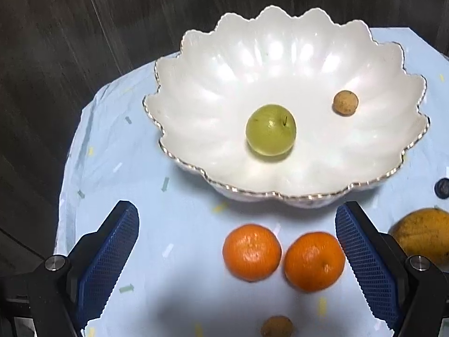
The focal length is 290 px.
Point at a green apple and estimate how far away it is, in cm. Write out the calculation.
Position in the image: (270, 129)
Edges: (269, 158), (272, 104)
Apparent size = √((272 - 269)² + (158 - 104)²) = 54 px
True size ≈ 4.9 cm
Depth = focal length · true size / apparent size = 290 · 4.9 / 54 = 26.3 cm
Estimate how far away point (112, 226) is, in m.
0.089
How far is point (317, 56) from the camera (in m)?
0.366
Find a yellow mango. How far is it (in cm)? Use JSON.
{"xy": [431, 236], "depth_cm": 18.0}
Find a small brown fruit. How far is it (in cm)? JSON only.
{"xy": [346, 103], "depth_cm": 30.4}
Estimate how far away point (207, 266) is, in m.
0.220
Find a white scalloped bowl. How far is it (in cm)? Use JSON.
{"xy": [381, 89], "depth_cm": 30.2}
